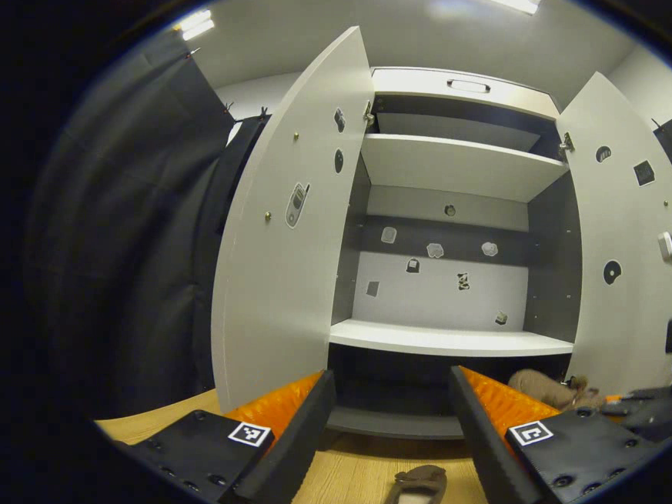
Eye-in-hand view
[INFO] camera range to the surface at x=430, y=325 (meters): 0.65
[INFO] camera range to the surface at x=485, y=261 (meters): 0.62
[INFO] camera range to the surface at x=568, y=274 (meters): 0.35
